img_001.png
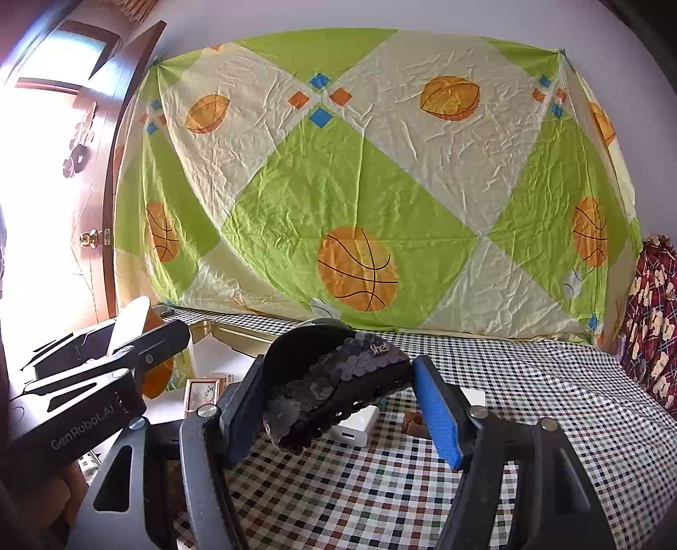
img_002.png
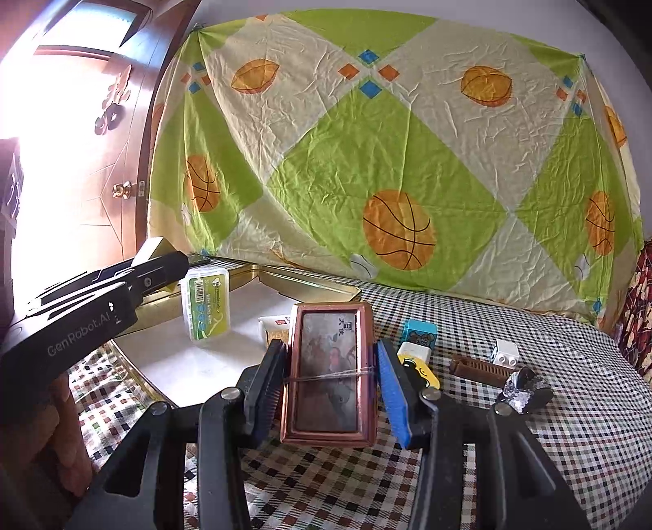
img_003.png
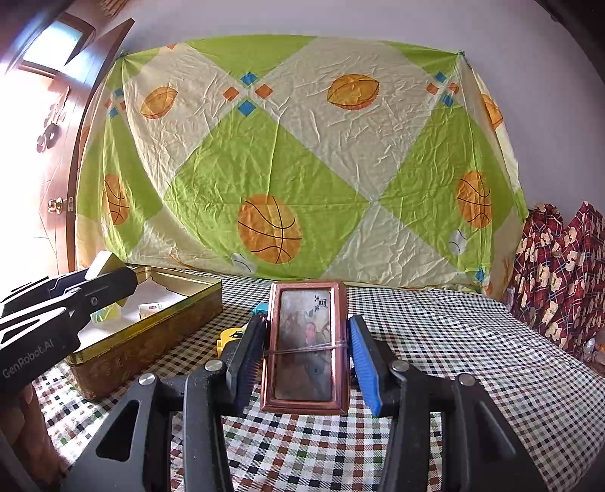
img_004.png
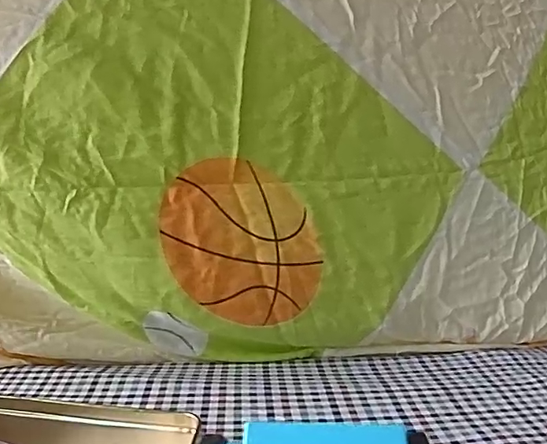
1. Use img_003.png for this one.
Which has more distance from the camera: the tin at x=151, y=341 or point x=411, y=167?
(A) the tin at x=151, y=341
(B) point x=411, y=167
B
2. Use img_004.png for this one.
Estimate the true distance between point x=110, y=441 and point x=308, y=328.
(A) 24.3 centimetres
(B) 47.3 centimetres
A
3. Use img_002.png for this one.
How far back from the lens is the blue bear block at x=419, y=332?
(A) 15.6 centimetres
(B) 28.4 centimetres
B
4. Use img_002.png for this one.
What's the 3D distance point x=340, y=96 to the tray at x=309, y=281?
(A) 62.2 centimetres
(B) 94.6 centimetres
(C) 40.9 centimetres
C
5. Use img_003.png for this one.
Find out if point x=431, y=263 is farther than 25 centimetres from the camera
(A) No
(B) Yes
B
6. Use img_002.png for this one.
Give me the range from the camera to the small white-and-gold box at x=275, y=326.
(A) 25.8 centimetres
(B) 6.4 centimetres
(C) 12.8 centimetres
A
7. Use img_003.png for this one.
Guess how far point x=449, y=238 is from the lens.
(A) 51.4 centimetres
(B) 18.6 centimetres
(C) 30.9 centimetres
A
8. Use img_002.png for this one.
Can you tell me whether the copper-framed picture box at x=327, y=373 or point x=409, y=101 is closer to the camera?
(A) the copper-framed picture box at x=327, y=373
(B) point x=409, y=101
A
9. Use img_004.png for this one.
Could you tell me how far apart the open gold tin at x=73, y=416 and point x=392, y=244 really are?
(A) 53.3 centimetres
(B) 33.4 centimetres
B
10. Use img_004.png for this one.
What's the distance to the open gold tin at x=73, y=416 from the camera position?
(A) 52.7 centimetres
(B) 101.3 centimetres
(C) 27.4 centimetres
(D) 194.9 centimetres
C
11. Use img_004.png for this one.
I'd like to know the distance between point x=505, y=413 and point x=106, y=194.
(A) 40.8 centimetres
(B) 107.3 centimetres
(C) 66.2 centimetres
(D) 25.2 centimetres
A
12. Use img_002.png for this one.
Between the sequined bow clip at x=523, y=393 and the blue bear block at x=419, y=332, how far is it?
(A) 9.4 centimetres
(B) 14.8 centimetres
B
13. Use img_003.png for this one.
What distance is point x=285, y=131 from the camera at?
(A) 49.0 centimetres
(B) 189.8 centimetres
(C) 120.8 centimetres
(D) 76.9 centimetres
A
